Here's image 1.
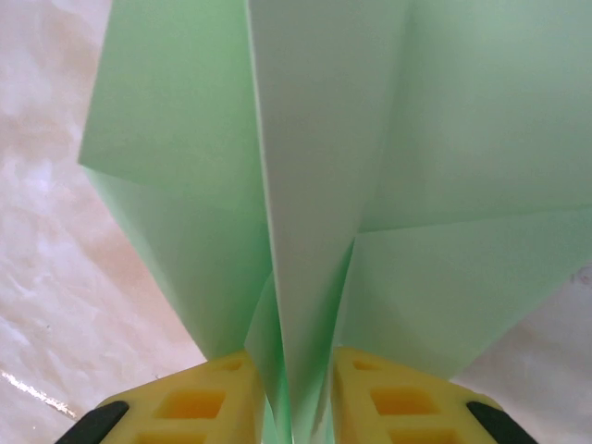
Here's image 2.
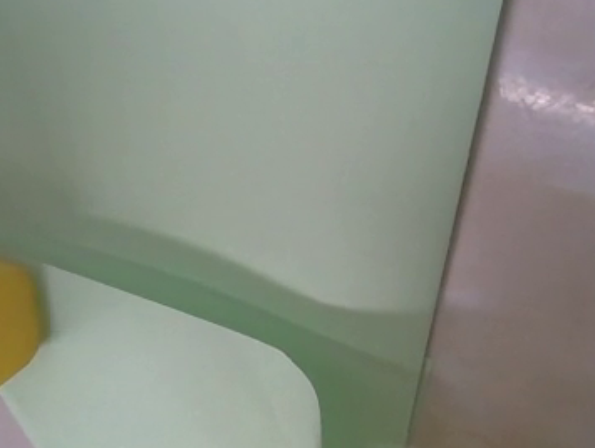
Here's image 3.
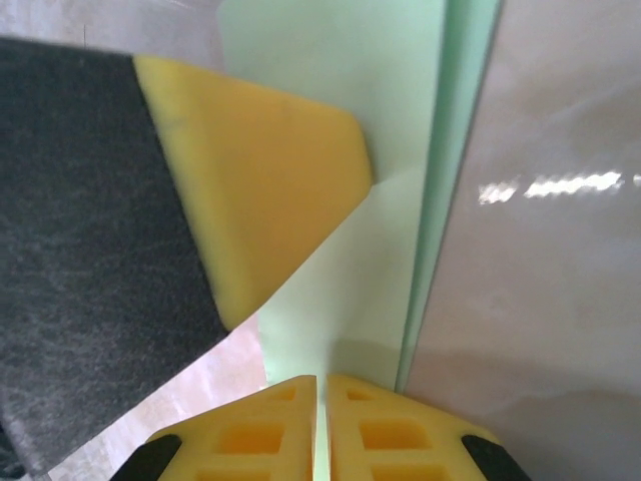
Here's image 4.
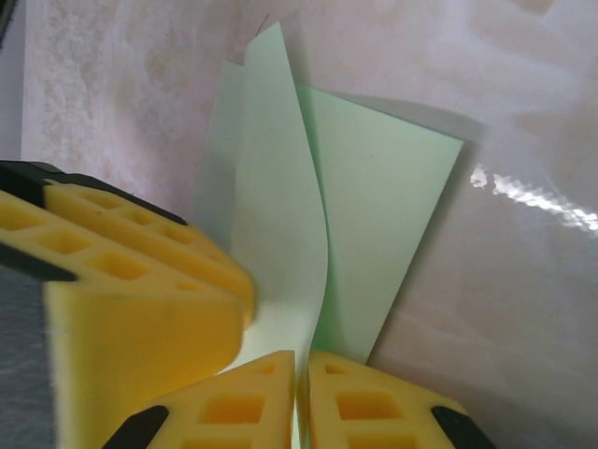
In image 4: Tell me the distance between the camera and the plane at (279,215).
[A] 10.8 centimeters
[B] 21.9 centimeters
A
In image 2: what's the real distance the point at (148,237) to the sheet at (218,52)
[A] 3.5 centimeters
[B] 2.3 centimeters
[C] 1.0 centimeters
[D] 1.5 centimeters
A
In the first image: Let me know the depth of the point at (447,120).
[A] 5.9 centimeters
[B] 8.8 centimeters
B
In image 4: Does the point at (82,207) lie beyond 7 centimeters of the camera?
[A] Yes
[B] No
A
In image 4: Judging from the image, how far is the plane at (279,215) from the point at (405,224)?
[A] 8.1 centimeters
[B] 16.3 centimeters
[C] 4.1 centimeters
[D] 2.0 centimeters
C
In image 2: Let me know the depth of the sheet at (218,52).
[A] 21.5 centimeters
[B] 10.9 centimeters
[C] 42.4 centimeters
B
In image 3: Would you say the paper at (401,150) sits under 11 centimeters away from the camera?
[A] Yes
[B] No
A
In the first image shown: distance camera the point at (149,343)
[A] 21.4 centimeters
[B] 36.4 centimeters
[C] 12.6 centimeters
C
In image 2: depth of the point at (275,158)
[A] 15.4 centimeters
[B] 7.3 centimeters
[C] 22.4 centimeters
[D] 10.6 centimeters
D
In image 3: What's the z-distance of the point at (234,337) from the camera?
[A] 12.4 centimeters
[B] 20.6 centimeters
A
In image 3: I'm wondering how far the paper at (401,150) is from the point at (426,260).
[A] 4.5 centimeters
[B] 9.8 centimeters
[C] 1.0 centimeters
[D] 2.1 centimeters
D
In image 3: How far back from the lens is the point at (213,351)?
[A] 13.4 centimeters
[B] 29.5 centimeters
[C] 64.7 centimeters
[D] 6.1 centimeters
A
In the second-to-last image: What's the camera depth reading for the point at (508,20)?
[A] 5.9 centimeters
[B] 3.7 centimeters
A
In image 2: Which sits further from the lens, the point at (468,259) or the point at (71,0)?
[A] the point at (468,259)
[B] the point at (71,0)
B
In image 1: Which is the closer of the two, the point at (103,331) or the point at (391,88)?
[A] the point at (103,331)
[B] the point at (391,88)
B
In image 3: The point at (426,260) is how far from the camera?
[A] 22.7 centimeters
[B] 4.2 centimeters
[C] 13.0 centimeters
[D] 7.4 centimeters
D
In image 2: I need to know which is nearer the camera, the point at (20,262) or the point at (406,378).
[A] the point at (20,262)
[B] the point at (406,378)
B
